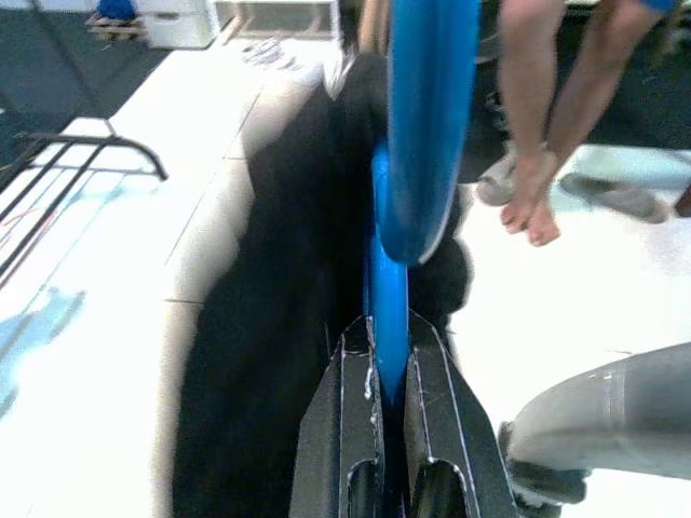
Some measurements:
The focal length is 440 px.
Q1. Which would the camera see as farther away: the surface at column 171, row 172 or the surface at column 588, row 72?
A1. The surface at column 171, row 172.

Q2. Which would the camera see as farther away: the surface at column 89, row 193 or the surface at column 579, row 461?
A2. The surface at column 89, row 193.

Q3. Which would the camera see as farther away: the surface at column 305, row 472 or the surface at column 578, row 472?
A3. The surface at column 578, row 472.

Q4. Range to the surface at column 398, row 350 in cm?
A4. 8.3 centimetres.

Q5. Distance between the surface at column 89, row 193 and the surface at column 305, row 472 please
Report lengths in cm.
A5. 137.2 centimetres.

